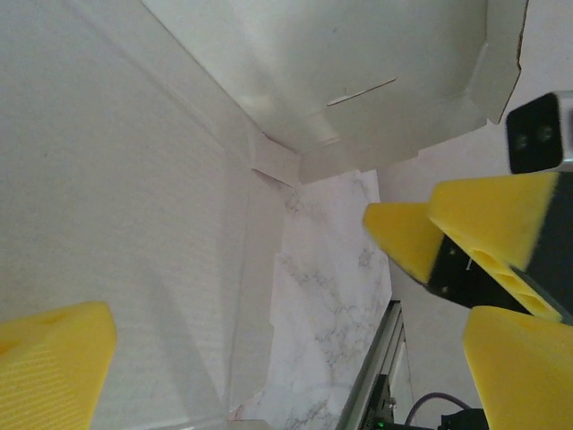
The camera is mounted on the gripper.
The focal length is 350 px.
1. What is the distance between the off-white panel @ (x=133, y=225) and point (x=523, y=279), measured point to point (cm)? Format: JSON
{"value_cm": 13.7}
2. i need the depth for the off-white panel @ (x=133, y=225)
In cm, please. Format: JSON
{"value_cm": 12.8}
3. From this vantage point, how far off is point (x=203, y=46) (cm)? Format: JSON
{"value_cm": 16.5}
4. Give the range difference of point (x=334, y=333) relative to point (x=309, y=342). In cm, please. Format: JSON
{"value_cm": 5.0}
5. Is point (x=41, y=88) less than 4 centimeters out from the lens? Format: JSON
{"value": false}
